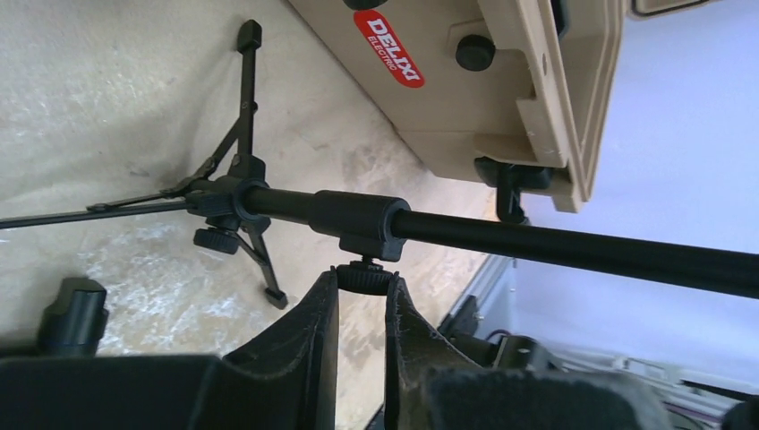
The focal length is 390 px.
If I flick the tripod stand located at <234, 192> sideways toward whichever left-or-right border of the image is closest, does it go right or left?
left
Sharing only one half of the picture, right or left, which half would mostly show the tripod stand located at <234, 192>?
left
